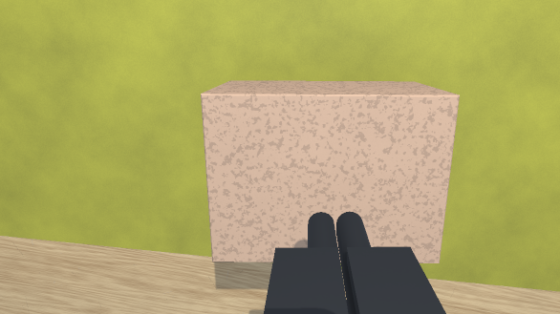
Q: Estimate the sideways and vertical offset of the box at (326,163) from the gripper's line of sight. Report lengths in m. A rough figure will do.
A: Shift it 0.00 metres left and 0.02 metres up.
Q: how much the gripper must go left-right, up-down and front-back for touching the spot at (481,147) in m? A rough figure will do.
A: It's 0.12 metres right, 0.01 metres up and 0.10 metres forward.
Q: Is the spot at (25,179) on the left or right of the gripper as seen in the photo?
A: left
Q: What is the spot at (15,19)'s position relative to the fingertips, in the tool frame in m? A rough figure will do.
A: To get to the spot at (15,19): 0.22 metres left, 0.10 metres up and 0.09 metres forward.
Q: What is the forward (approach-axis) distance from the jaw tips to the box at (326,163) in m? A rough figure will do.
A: Looks like 0.03 metres.
